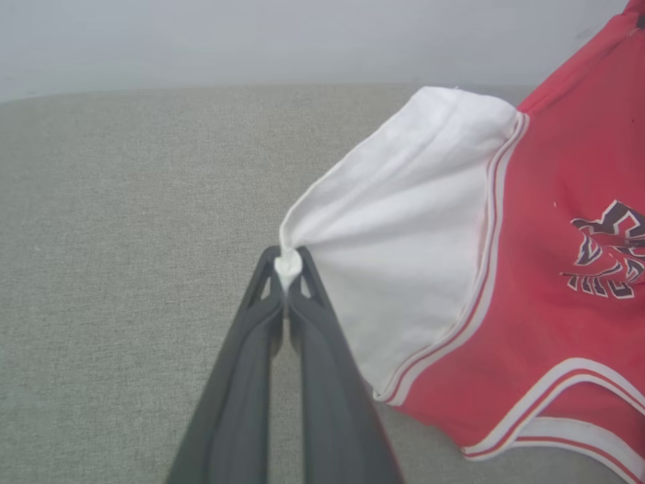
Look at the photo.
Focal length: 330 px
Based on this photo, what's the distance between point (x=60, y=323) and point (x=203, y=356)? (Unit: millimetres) 107 mm
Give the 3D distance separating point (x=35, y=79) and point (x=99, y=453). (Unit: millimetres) 648 mm
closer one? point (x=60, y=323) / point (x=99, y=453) point (x=99, y=453)
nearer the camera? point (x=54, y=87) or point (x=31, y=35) point (x=31, y=35)
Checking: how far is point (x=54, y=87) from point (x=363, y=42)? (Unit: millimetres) 569 mm
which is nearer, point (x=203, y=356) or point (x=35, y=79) point (x=203, y=356)
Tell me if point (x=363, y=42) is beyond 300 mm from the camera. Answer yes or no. yes
